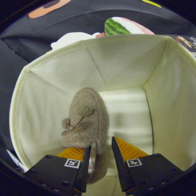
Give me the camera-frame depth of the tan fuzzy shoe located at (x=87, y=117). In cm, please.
12.7 centimeters from the camera.

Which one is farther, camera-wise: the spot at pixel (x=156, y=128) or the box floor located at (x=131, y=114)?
the box floor located at (x=131, y=114)

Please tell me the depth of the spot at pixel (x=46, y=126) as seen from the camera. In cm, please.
About 13.8 centimeters.

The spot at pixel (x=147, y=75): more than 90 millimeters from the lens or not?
yes

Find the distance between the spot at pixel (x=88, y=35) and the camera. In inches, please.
Roughly 8.4 inches from the viewpoint.

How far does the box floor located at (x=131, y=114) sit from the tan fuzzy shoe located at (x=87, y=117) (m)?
About 0.100 meters.

